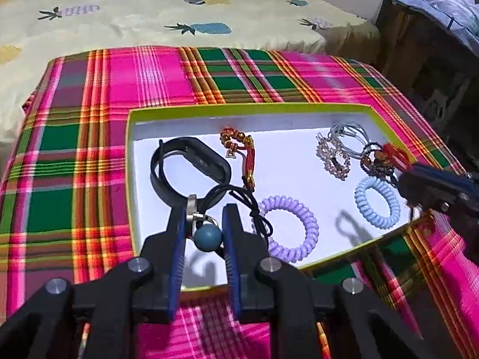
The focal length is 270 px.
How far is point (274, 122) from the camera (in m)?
0.27
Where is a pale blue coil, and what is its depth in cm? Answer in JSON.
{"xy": [381, 186], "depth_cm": 22.4}
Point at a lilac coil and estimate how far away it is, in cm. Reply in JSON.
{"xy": [276, 202], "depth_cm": 20.1}
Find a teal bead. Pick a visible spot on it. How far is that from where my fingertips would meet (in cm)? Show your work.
Where the fingertips would meet: at (201, 212), depth ≈ 13.1 cm
Teal bead: at (207, 238), depth ≈ 11.3 cm
Forward = object depth − fingertip depth = 11.3 − 13.1 = -1.8 cm
Right of the fingertips ≈ 0.2 cm
Down from the fingertips ≈ 0.7 cm
Total distance = √(forward² + right² + down²) = √((-1.8)² + 0.2² + 0.7²) = 1.9 cm
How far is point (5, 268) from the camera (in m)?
0.13
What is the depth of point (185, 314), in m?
0.14
